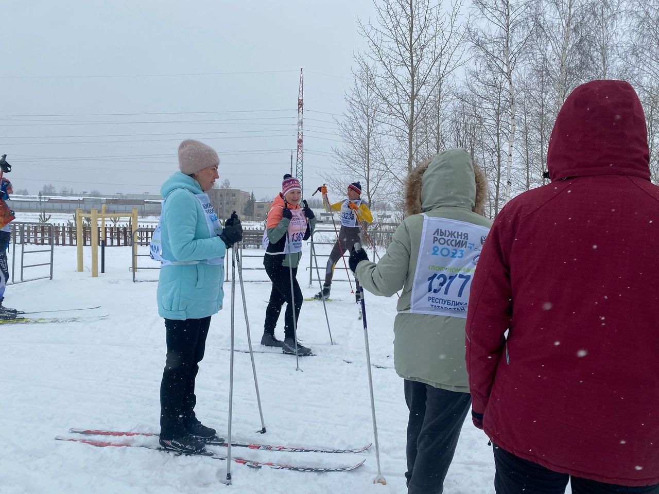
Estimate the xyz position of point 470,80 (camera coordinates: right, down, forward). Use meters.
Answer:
(4.42, -5.21, 13.15)

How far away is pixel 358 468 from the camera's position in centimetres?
264

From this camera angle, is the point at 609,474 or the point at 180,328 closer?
the point at 609,474

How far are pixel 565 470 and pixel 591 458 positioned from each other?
0.09 m

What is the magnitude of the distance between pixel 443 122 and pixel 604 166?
46.3ft

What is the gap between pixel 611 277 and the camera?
1.12 m

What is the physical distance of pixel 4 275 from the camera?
20.2 ft

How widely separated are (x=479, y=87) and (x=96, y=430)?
1389 centimetres

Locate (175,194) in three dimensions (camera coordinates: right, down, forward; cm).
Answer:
(-94, -32, 257)

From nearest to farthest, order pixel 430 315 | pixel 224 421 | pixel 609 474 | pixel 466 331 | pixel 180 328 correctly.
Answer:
pixel 609 474 → pixel 466 331 → pixel 430 315 → pixel 180 328 → pixel 224 421

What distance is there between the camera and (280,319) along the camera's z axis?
632cm

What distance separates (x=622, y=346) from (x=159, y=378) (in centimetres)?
394

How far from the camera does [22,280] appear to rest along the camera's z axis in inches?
342

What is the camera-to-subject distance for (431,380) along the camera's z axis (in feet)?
6.30

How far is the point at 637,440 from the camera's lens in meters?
1.12

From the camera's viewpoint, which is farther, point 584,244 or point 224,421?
point 224,421

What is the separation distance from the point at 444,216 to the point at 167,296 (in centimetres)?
175

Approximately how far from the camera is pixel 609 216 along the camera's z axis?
1.13 meters

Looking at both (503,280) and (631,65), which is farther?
(631,65)

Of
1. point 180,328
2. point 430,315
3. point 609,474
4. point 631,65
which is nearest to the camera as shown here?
point 609,474

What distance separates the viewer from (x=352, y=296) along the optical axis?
8.20 m

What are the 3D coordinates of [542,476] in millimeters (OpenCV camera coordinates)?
(641, 691, 1263)

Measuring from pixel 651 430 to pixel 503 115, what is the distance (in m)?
14.8
